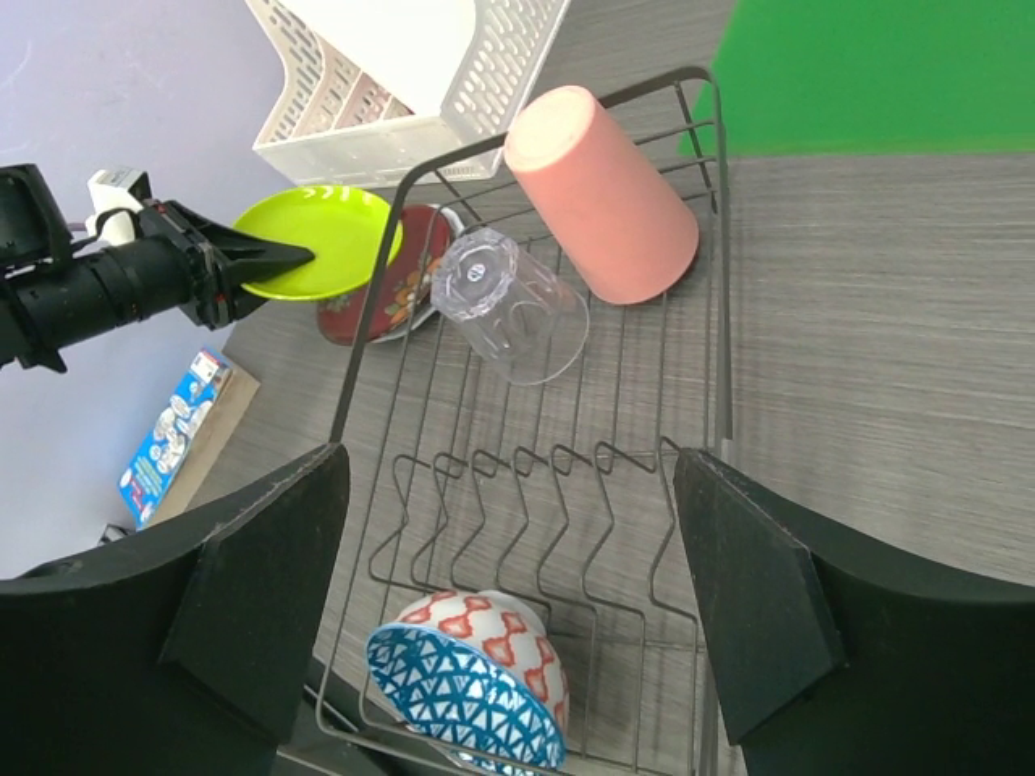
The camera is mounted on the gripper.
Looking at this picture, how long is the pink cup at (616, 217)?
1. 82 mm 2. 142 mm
2.

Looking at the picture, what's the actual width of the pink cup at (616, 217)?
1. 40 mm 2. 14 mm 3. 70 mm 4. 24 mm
3.

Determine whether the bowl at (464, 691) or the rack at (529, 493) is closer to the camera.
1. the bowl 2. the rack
1.

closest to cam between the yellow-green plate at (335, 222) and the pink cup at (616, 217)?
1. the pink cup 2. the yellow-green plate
1.

